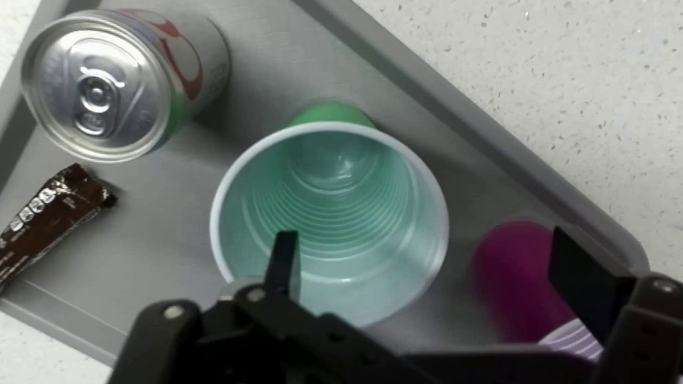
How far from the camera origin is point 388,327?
344 mm

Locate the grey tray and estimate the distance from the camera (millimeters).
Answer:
(161,225), 312 millimeters

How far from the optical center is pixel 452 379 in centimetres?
8.8

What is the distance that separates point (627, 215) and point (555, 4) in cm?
15.0

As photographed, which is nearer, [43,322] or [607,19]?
[607,19]

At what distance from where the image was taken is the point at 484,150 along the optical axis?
0.961 ft

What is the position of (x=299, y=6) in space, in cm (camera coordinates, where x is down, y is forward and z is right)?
(-10.3, 26.1, -2.3)

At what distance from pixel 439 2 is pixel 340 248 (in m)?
0.146

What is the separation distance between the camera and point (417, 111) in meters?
0.285

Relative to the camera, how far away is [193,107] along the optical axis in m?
0.201

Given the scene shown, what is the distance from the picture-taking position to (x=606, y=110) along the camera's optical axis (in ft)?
0.941

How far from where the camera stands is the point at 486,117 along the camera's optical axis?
0.279 m

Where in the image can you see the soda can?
(115, 88)

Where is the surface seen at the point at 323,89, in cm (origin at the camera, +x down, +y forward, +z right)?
(-6.1, 27.9, -1.0)

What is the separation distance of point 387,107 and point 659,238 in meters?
0.209

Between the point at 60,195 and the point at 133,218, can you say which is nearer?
the point at 60,195

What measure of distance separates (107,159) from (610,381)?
177mm

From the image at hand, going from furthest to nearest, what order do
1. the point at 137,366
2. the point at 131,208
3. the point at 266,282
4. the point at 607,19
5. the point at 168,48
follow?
the point at 131,208
the point at 607,19
the point at 168,48
the point at 266,282
the point at 137,366

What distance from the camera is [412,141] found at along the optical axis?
29.2 centimetres
